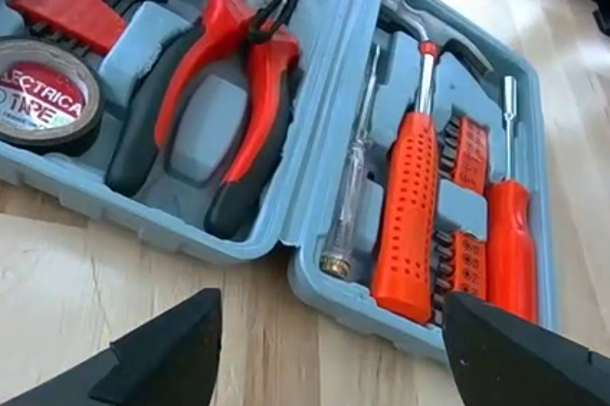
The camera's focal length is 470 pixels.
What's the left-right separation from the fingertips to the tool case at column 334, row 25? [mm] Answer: Looks like 12 millimeters right.
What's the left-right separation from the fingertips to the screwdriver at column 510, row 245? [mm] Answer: Looks like 90 millimeters right.
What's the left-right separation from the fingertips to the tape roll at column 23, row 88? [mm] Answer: Looks like 99 millimeters left.
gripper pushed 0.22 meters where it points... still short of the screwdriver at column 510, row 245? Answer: no
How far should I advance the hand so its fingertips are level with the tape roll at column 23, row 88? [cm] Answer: It's 6.4 centimeters.
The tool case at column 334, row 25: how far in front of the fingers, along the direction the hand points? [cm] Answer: Something like 15.1 centimeters.
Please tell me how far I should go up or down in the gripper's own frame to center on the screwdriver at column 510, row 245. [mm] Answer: It's 23 millimeters down.
